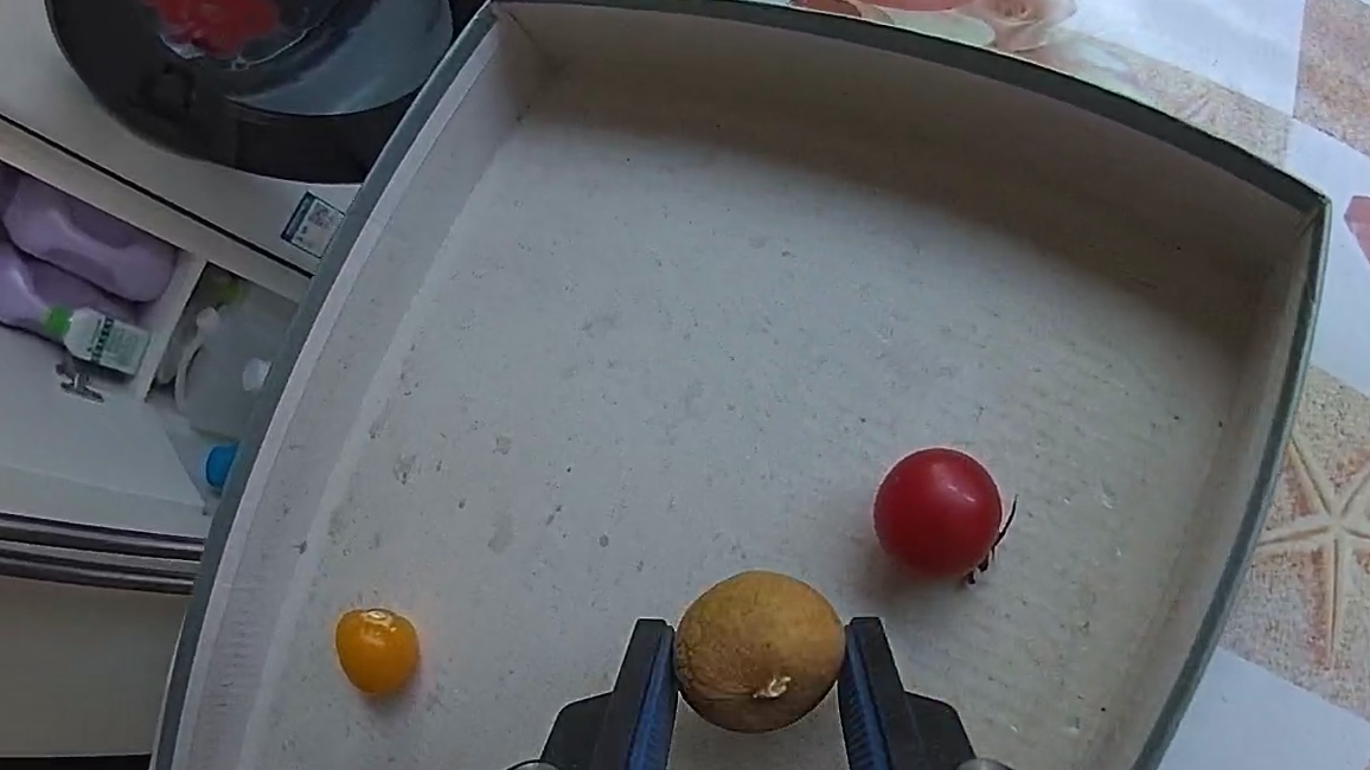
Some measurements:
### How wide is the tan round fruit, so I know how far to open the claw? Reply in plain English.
roughly 0.026 m

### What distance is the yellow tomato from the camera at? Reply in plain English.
About 0.152 m from the camera.

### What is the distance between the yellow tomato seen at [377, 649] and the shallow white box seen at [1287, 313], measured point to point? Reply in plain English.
About 0.203 m.

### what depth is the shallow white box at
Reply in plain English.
About 0.101 m.

